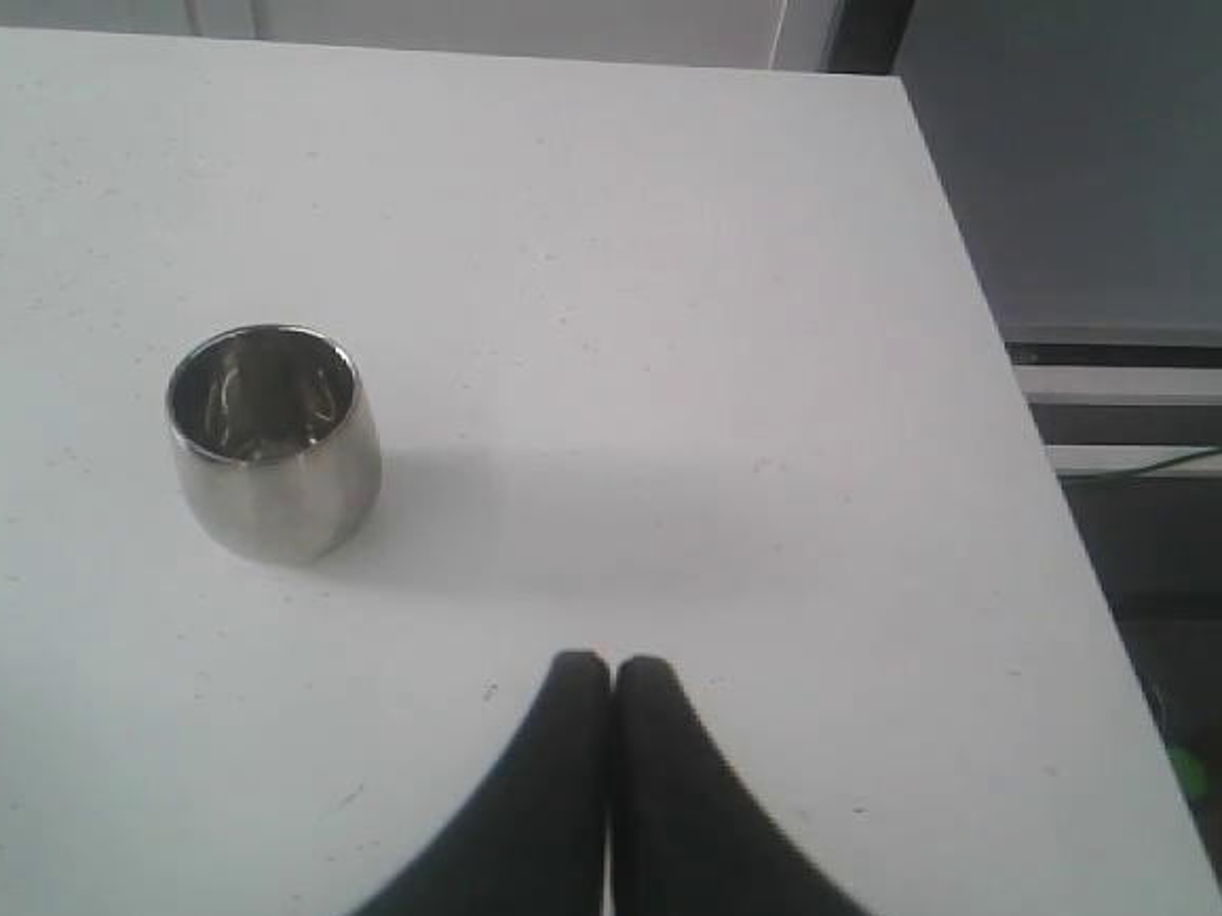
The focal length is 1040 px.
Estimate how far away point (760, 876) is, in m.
0.07
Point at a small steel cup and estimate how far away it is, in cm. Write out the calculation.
Position in the image: (266, 406)
Opposite edges: (251, 326), (298, 562)
Size in the image = √((298 − 251)² + (562 − 326)²) = 241 px
Physical size ≈ 9.2 cm
Distance from the camera = focal length × physical size ÷ size in the image = 1040 × 9.2 ÷ 241 = 39.7 cm
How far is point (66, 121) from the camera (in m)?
0.58
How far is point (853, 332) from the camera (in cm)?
53.2
